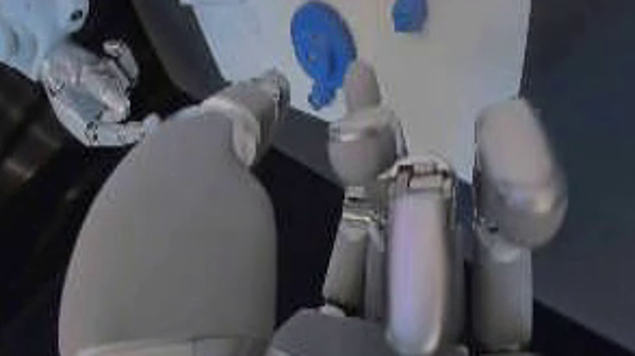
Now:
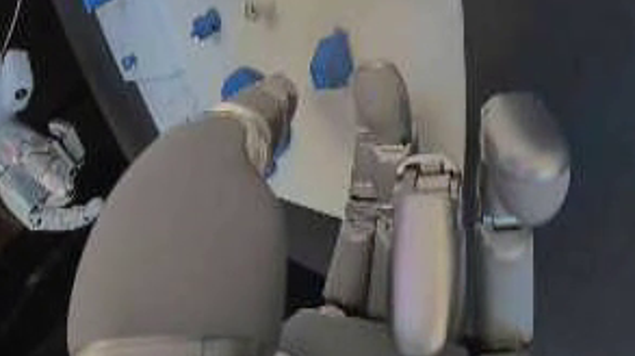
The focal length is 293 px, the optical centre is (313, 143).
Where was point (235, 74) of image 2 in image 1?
[307, 7]
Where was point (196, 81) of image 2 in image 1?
[263, 9]
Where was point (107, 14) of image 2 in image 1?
out of view
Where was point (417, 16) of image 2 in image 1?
out of view
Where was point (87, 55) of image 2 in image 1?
out of view
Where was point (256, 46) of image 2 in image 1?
out of view
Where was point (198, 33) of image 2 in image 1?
out of view
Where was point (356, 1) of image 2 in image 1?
out of view
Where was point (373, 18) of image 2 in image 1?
out of view
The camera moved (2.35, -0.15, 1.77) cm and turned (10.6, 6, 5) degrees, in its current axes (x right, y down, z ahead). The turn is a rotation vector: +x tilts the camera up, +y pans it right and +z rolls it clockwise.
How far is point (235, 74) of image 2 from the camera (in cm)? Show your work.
Same point in image 1: (307, 7)
Lens distortion: too large to triangulate
Depth by eye ≈ 19.8 cm
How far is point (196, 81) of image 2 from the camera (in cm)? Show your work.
Same point in image 1: (263, 9)
Lens distortion: too large to triangulate
Depth by eye ≈ 24.3 cm
